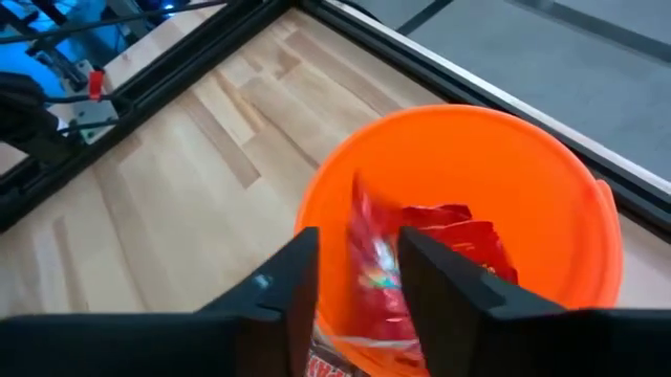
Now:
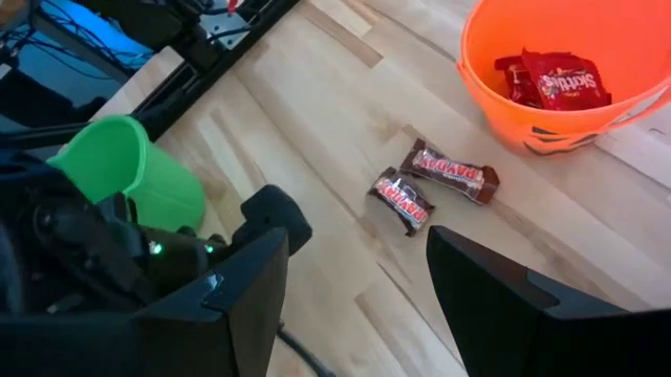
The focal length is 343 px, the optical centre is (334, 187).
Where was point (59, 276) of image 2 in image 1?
moved
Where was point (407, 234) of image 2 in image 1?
out of view
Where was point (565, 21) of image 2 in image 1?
[455, 175]
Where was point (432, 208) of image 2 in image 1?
out of view
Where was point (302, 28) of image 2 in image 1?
[181, 126]
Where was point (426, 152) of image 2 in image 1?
hidden
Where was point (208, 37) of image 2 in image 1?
[59, 128]
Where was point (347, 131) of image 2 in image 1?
[203, 274]
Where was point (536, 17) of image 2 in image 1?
[417, 168]
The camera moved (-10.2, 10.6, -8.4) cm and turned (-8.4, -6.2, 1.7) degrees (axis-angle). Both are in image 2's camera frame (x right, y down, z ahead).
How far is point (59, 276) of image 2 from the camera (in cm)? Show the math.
Same point in image 1: it moved, so can't triangulate
Depth ≈ 16.0 cm
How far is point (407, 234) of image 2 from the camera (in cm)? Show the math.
Same point in image 1: out of view, so can't triangulate
Depth ≈ 34.5 cm
